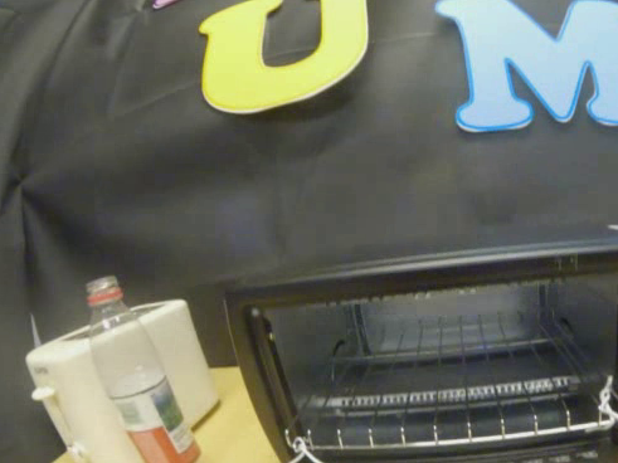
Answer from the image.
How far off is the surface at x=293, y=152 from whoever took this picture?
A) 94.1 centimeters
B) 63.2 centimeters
B) 63.2 centimeters
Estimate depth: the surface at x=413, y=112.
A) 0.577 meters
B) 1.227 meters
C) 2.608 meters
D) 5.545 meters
A) 0.577 meters
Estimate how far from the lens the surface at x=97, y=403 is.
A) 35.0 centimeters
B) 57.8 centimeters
A) 35.0 centimeters
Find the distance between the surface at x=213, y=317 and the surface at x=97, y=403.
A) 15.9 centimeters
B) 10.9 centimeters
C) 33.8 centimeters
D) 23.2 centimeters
C) 33.8 centimeters
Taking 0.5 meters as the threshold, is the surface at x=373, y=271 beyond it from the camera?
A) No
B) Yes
A) No
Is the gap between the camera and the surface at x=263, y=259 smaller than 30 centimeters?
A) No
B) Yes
A) No
